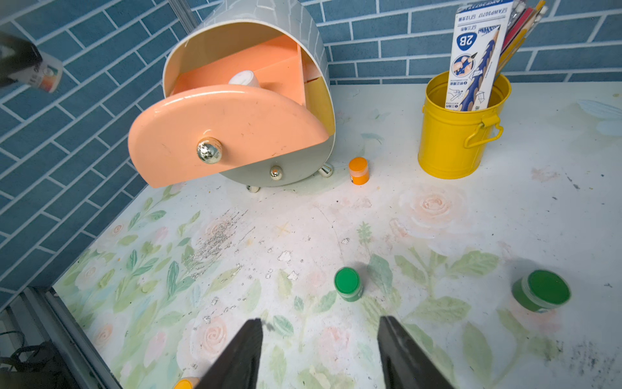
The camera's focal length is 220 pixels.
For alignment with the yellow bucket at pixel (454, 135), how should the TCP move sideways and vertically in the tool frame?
18.4 centimeters right and 3.3 centimeters up.
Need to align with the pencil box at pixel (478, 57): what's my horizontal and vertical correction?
18.6 centimeters right and 11.4 centimeters up.
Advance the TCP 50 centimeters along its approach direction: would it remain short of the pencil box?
No.
